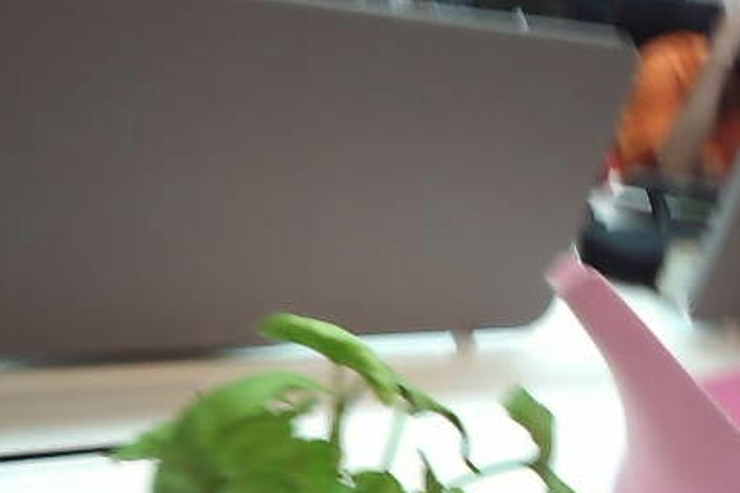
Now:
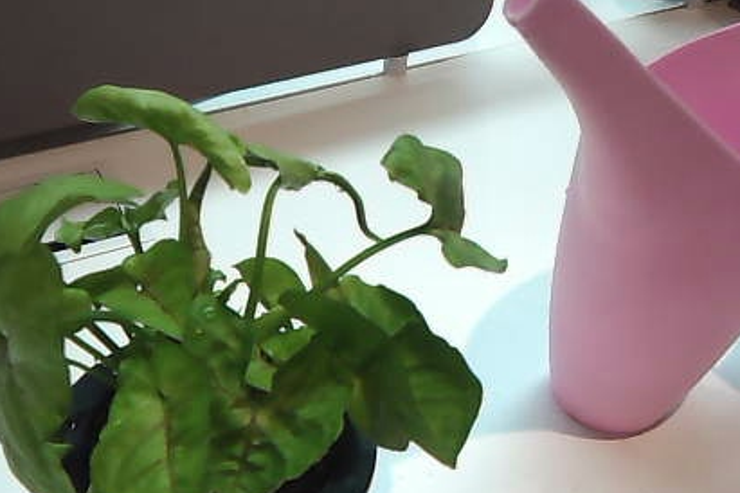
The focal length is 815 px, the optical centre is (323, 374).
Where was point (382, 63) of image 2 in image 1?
[450, 336]
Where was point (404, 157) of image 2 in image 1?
[519, 401]
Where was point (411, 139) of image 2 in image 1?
[522, 389]
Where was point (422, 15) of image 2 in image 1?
[491, 304]
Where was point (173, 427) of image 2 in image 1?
out of view
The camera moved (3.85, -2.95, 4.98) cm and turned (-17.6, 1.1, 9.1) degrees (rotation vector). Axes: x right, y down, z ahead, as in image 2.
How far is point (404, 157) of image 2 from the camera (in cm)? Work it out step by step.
Match in image 1: (519, 401)
Lens distortion: small
Corrected for the turn = (519, 401) rotated by (17.6, -1.1, -9.1) degrees = (492, 114)
Parallax in x = 492 − 404 = 88 px
Pixels from centre = 492 − 323 = 169 px
Depth = (focal length × move right − pixels from centre × move ahead) ÷ parallax = (815 × 3.85 − 169 × 4.98) ÷ 88 = (3137.75 − 841.62) ÷ 88 = 2296.13 ÷ 88 = 26.1 cm
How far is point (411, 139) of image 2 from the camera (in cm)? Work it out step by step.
Match in image 1: (522, 389)
Lens distortion: small
Corrected for the turn = (522, 389) rotated by (17.6, -1.1, -9.1) degrees = (494, 101)
Parallax in x = 494 − 411 = 83 px
Pixels from centre = 494 − 323 = 171 px
Depth = (focal length × move right − pixels from centre × move ahead) ÷ parallax = (815 × 3.85 − 171 × 4.98) ÷ 83 = (3137.75 − 851.58) ÷ 83 = 2286.17 ÷ 83 = 27.5 cm
